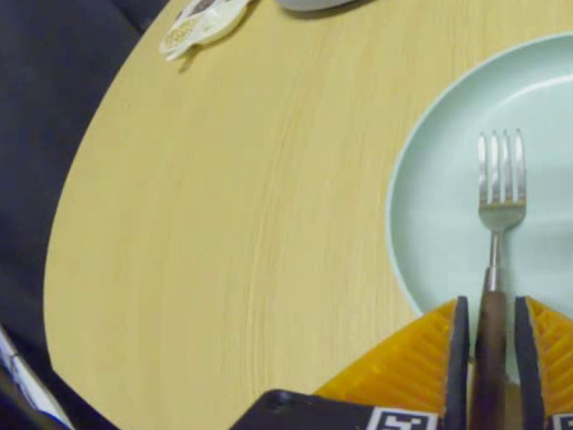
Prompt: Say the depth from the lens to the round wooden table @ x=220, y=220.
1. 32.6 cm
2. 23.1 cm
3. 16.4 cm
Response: 1.

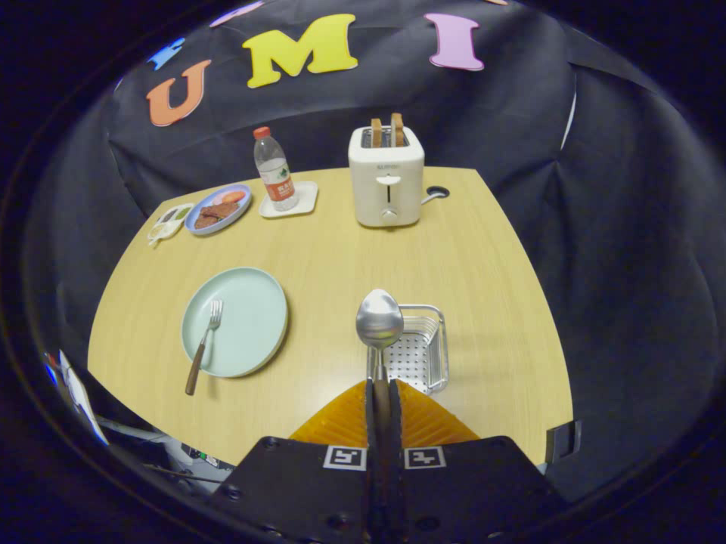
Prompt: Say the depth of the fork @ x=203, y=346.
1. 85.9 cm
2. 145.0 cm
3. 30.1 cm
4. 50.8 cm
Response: 3.

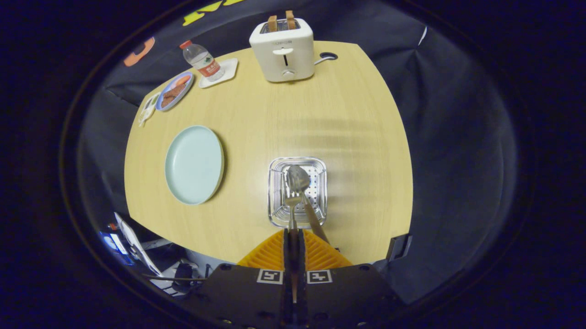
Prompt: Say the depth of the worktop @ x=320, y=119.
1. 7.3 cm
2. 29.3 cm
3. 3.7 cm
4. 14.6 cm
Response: 2.

